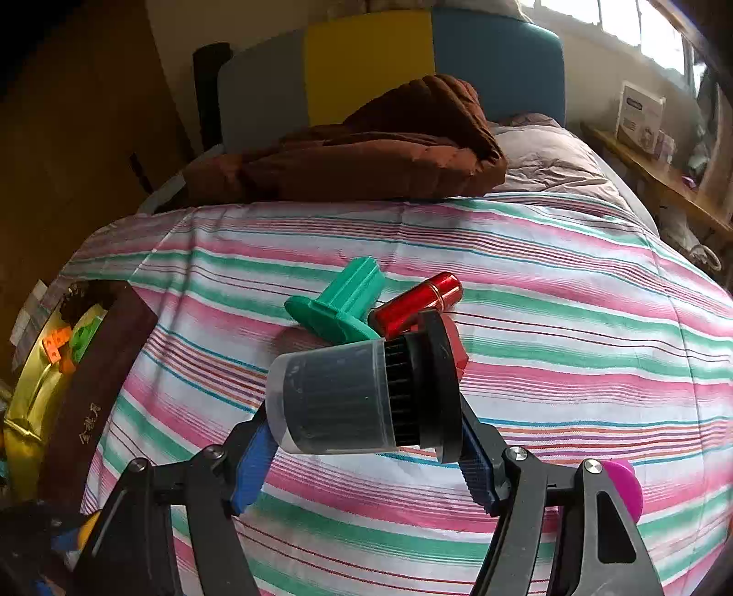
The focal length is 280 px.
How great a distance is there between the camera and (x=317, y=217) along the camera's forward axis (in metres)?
0.298

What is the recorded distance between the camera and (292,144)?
337 millimetres

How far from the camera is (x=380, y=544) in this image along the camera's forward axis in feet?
0.381

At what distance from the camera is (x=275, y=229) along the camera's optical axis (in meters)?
0.296

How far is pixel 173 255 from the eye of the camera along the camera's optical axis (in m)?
0.306

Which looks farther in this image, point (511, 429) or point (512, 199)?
point (512, 199)

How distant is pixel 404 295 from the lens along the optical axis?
7.50 inches

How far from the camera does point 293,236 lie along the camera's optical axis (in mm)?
282

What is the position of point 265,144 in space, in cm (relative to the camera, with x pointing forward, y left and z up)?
(78.2, 34.1, 60.1)

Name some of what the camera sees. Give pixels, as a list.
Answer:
- gold-lined box [32, 413]
- red metallic cylinder [417, 303]

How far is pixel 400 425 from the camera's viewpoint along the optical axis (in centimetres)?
8.7

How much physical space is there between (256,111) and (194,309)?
2.772 ft

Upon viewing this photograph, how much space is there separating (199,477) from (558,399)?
0.198 meters

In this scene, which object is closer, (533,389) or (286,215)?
(533,389)

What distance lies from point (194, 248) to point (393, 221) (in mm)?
235

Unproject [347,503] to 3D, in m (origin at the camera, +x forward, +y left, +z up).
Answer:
(0.132, 0.010, -0.101)

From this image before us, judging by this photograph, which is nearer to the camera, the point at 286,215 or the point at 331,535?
the point at 331,535

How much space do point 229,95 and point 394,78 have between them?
56.7 cm
